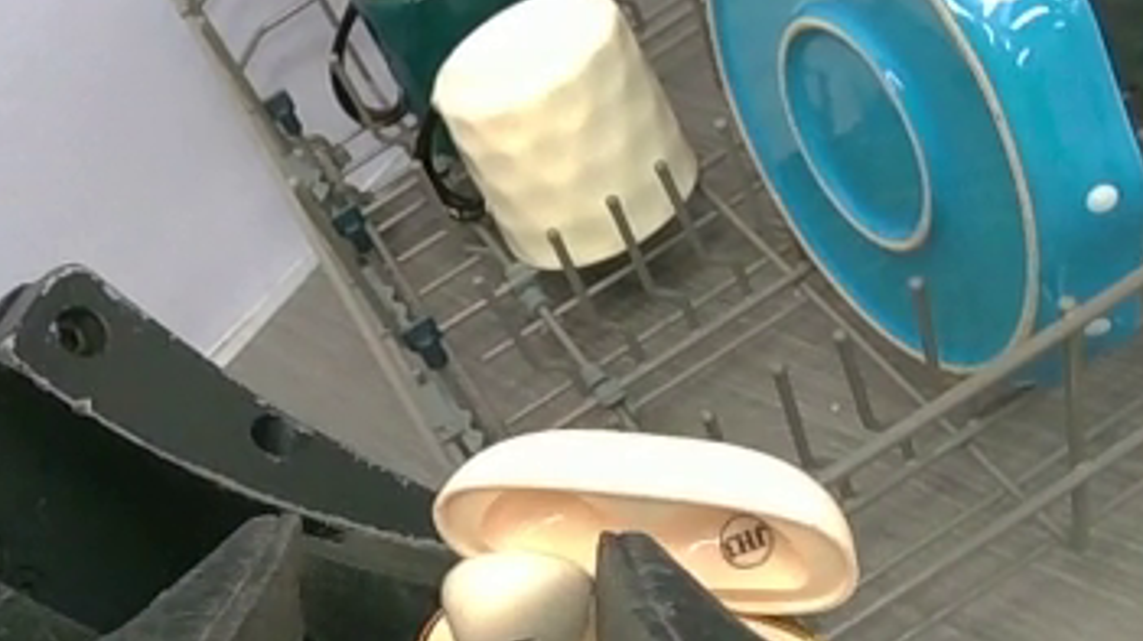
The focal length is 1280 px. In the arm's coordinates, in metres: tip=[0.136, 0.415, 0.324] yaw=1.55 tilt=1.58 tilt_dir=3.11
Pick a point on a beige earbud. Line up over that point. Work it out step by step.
Beige earbud: pixel (516, 610)
Spot straight below the gripper: (470, 598)
Gap right in the picture ≈ 0.005 m
Gap up in the picture ≈ -0.002 m
Picture right, in the arm's axes = (cos(yaw), sin(yaw)) = (cos(1.55), sin(1.55)) = (0.021, 1.000)
Picture up, in the arm's axes = (-sin(yaw), cos(yaw)) = (-1.000, 0.021)
Move = gap right × picture right + gap up × picture up = 0.005 × (0.021, 1.000) + (-0.002) × (-1.000, 0.021) = (0.002, 0.005) m
New position = tip + move = (0.136, 0.415) + (0.002, 0.005) = (0.138, 0.420) m
Distance to move = √(0.002² + 0.005²) = 0.005 m
Lined up before the move (within 0.02 m)? 0.005 < 0.02, so yes
